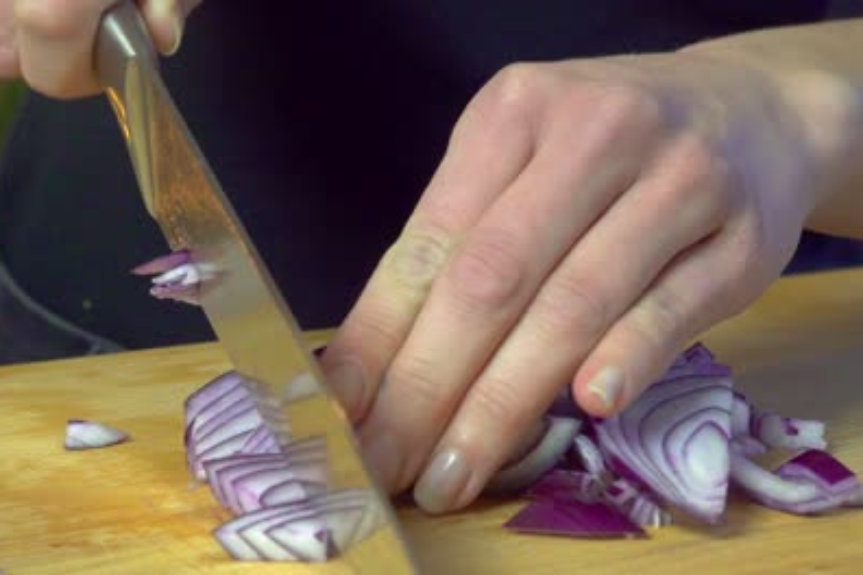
Q1. What's the as-the-crow-flies distance from the onion piece located at column 301, row 528 to the red onion slice located at column 811, row 484 (inches)?
A1. approx. 4.3 inches

Q2. Please tell me the depth of the onion piece located at column 301, row 528 as seen from the camera. In inches, please.
A2. approx. 20.4 inches

Q3. Sanity check: how long is the onion piece located at column 301, row 528 really (inches)?
A3. approx. 1.3 inches

